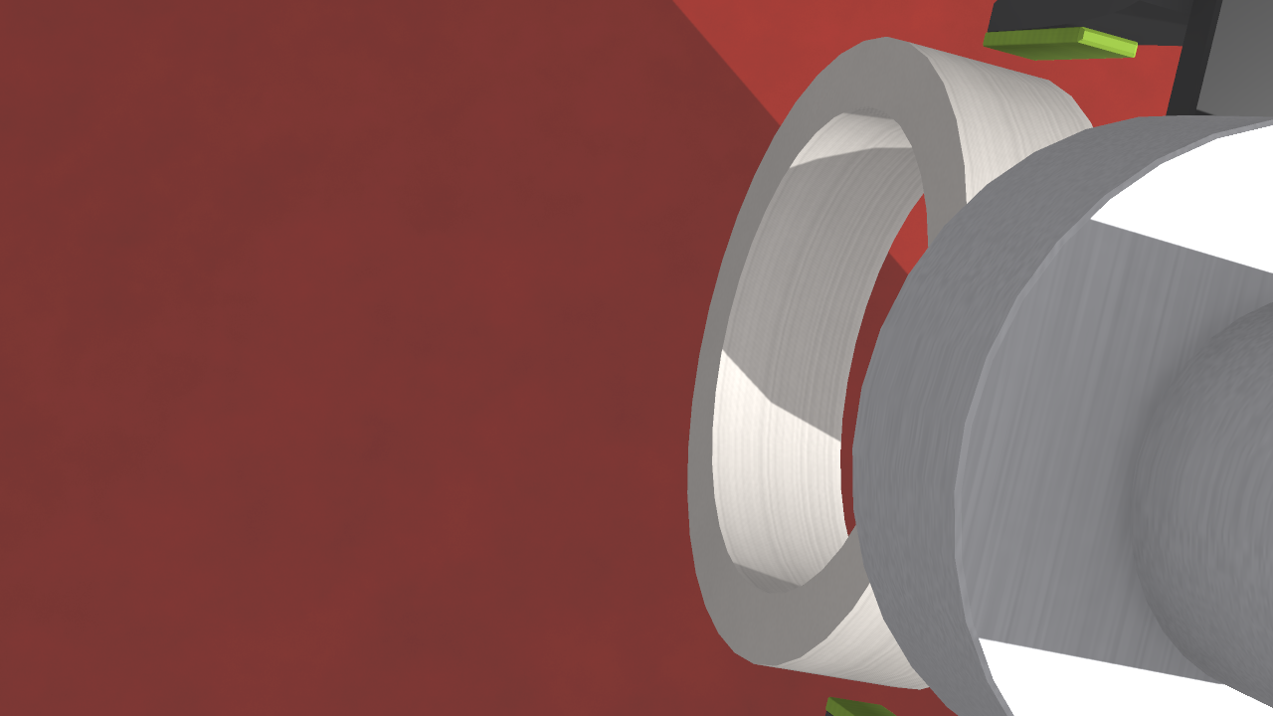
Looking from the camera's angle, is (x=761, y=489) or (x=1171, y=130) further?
(x=761, y=489)

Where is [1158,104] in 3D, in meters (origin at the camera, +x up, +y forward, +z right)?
(0.151, 1.251, 0.312)

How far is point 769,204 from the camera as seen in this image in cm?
35.1

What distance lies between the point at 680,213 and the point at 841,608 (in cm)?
95.3

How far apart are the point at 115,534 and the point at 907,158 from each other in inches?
36.76

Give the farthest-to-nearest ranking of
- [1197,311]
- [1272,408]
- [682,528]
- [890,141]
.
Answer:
[682,528] → [890,141] → [1197,311] → [1272,408]

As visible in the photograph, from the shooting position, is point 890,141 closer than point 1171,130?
No

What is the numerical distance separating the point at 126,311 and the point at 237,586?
0.17m

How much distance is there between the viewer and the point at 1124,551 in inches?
8.49

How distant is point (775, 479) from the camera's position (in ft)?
1.16

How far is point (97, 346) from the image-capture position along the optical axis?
122.1 cm

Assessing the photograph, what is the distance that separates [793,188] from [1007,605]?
0.15 metres

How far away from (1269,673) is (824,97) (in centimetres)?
16.0

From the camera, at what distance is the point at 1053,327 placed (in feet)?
0.69

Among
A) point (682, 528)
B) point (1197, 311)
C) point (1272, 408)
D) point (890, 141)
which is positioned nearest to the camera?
point (1272, 408)

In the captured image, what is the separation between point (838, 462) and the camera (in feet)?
1.19

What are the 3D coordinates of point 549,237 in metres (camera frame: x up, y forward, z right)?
(0.071, 1.235, -0.051)

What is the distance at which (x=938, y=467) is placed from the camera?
0.701ft

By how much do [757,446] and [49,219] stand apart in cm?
95.8

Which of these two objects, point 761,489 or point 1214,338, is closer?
point 1214,338

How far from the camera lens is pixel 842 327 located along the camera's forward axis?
1.194ft

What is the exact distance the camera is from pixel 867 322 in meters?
1.23

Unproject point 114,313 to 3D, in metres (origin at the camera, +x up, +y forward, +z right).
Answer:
(0.026, 1.225, -0.305)
